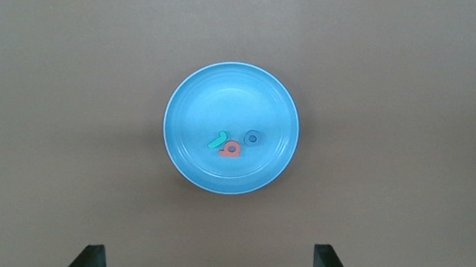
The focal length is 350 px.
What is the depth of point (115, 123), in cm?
53.0
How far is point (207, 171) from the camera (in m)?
0.538
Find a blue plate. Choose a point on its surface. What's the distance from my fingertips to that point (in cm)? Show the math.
Where the fingertips would meet: pixel (210, 252), depth ≈ 16.4 cm
Blue plate: pixel (231, 122), depth ≈ 53.0 cm
Ahead = object depth - fingertip depth = 53.0 - 16.4 = 36.6 cm
Right of the fingertips ≈ 0.8 cm
Down from the fingertips ≈ -5.8 cm
Straight-line distance = √(ahead² + right² + down²) = √(36.6² + 0.8² + (-5.8)²) = 37.1 cm
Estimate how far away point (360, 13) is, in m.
0.515
